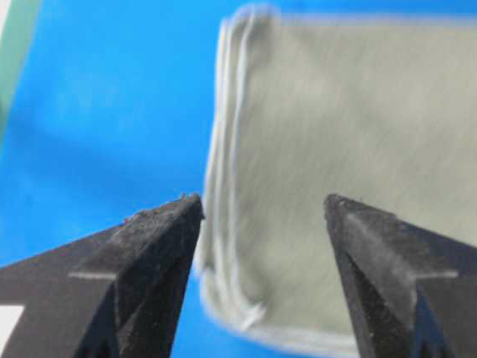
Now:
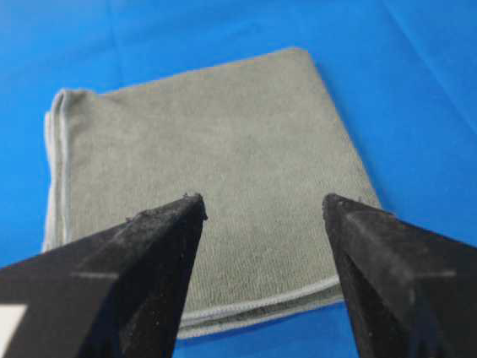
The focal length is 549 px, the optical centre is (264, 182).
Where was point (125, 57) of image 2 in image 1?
out of view
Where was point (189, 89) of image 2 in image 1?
[385, 44]
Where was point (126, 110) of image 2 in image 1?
[311, 52]
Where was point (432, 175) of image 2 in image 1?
out of view
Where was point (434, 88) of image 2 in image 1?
out of view
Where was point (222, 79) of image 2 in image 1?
[425, 43]
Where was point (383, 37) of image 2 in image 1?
out of view
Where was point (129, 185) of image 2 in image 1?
[303, 155]
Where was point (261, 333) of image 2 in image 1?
out of view
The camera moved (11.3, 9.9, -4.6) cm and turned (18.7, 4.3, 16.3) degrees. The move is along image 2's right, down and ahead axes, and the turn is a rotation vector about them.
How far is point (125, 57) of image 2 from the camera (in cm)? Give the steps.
Match in image 1: out of view, so can't triangulate
Depth by eye ≈ 53.8 cm
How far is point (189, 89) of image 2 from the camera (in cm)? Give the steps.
Match in image 1: (385, 44)
Lens distortion: small
Without the rotation = (385, 44) rotated by (-18.7, -4.3, -16.3) degrees = (323, 203)
Parallax in x = 323 − 189 = 134 px
Pixels from centre = 323 − 264 = 59 px
Depth = (focal length × move right − pixels from centre × move ahead) ÷ parallax = (549 × 11.3 − 59 × (-4.6)) ÷ 134 = (6203.7 − (-271.4)) ÷ 134 = 6475.1 ÷ 134 = 48.3 cm
